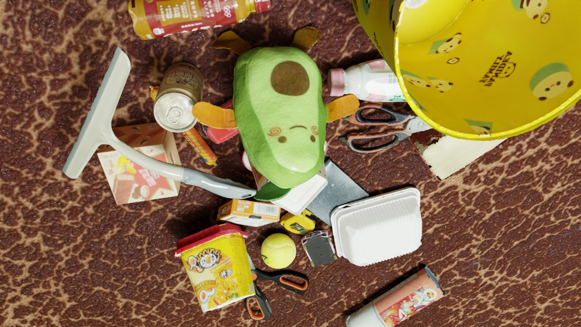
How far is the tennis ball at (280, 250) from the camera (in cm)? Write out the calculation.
Edges: (278, 232), (278, 269)
Actual size ≈ 6.7 cm
Size in the image = 269 - 232 = 37 px
Focal length ≈ 420 px
Depth = focal length · actual size / size in the image = 420 · 6.7 / 37 = 76.1 cm
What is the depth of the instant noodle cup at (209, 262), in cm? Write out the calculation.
Edges: (205, 229), (233, 302)
Actual size ≈ 13.5 cm
Size in the image = √((233 - 205)² + (302 - 229)²) = 78 px
Depth = focal length · actual size / size in the image = 420 · 13.5 / 78 = 72.7 cm
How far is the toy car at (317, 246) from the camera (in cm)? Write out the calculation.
Edges: (313, 231), (325, 264)
Actual size ≈ 6.6 cm
Size in the image = √((325 - 313)² + (264 - 231)²) = 35 px
Depth = focal length · actual size / size in the image = 420 · 6.6 / 35 = 79.2 cm
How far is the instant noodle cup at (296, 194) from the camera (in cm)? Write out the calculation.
Edges: (243, 165), (327, 178)
Actual size ≈ 13.0 cm
Size in the image = √((327 - 243)² + (178 - 165)²) = 85 px
Depth = focal length · actual size / size in the image = 420 · 13.0 / 85 = 64.2 cm
